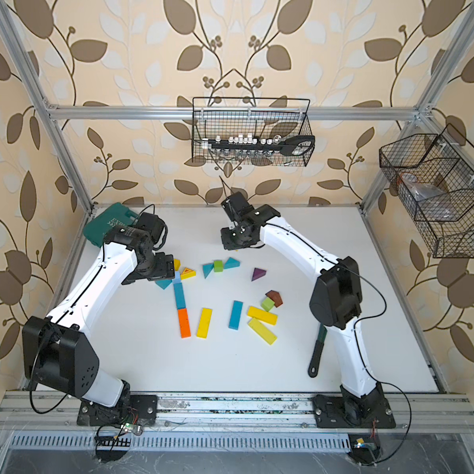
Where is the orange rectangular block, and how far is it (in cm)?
(184, 324), 90.1 cm
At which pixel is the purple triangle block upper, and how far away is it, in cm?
(257, 273), 100.0 cm
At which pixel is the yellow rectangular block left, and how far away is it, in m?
(204, 322), 0.904 m
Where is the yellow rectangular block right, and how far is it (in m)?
(261, 315), 0.921 m
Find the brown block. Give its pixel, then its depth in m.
(273, 294), 0.950 m
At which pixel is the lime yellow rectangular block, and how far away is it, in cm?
(268, 336), 87.7 cm
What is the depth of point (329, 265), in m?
0.573
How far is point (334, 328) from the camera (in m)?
0.593
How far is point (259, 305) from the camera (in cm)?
94.6
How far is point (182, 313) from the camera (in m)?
0.921
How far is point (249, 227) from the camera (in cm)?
69.0
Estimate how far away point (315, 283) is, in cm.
56.7
